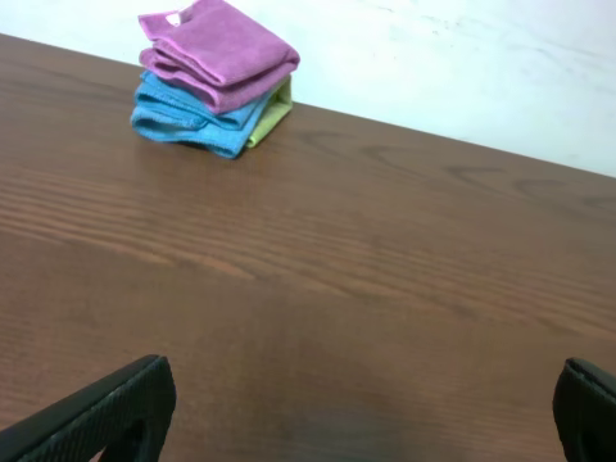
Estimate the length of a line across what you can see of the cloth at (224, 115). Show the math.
Physical span: about 16.2 cm
Opposite edges: (134, 112), (280, 118)
Span in pixels = sqrt((280 - 134)^2 + (118 - 112)^2) = 146 px
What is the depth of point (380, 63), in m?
0.583
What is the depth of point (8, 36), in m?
0.545
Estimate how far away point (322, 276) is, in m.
0.340
